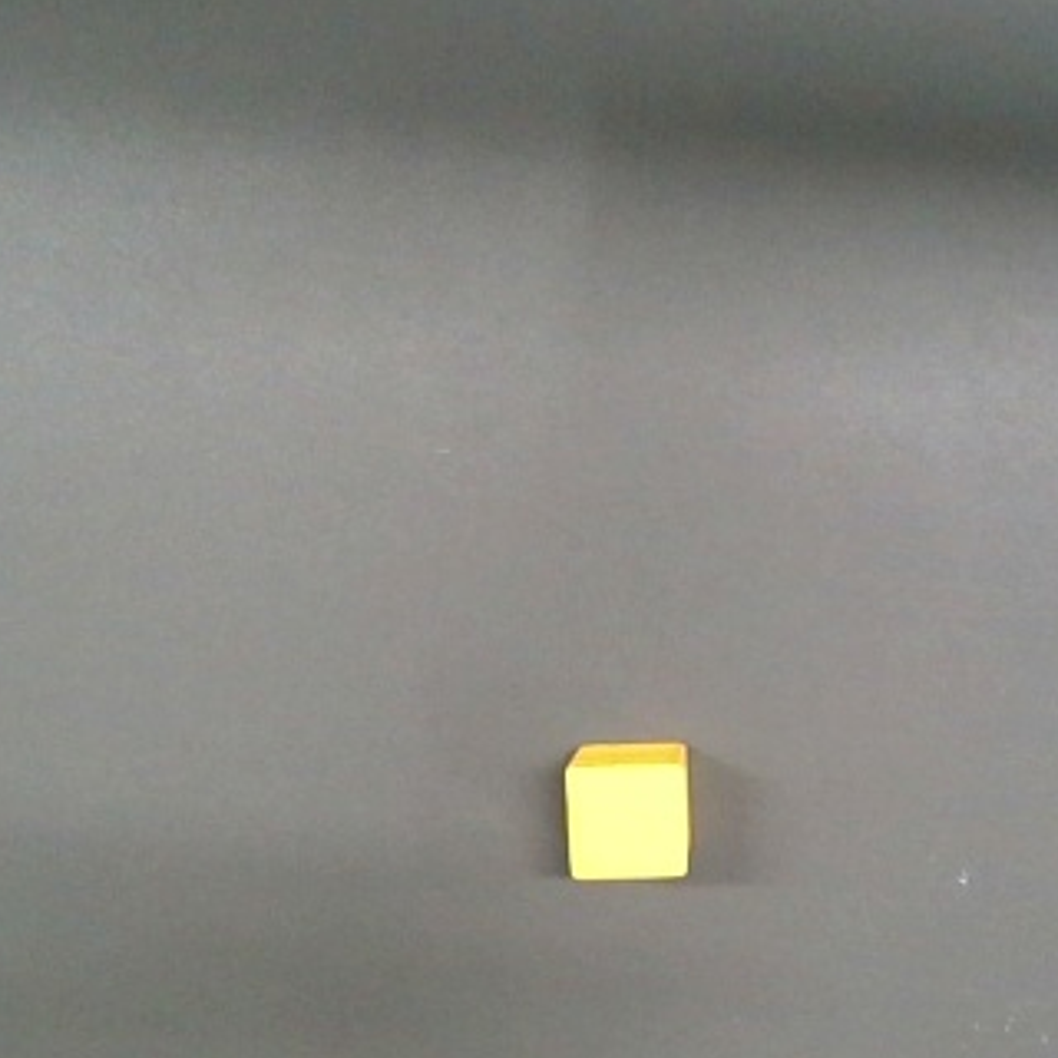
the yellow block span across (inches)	2.0
